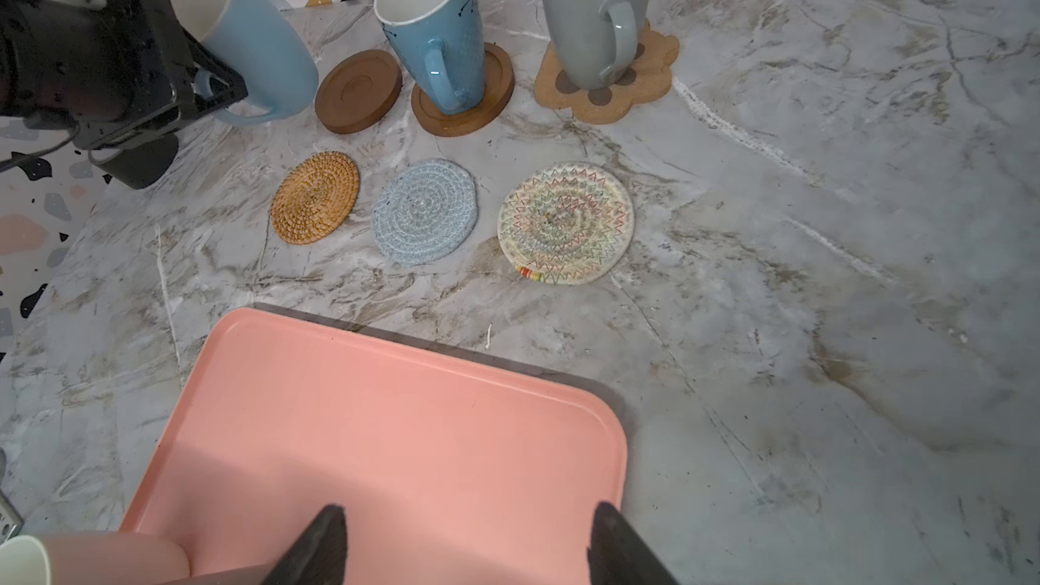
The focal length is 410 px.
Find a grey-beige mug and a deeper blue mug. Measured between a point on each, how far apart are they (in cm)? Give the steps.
Grey-beige mug: pixel (593, 13), depth ≈ 29.0 cm
Deeper blue mug: pixel (435, 39), depth ≈ 32.1 cm
Offset across the image ≈ 11.4 cm
Depth offset = 32.1 − 29.0 = 3.1 cm
Total distance = √(offset across the image² + depth offset²) = √(11.4² + 3.1²) = 11.8 cm
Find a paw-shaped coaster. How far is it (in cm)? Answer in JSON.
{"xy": [646, 74], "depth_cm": 35.4}
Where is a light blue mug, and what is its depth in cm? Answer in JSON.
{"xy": [253, 39], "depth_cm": 31.9}
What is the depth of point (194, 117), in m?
0.272
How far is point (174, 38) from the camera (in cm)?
24.1
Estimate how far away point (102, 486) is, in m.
0.385
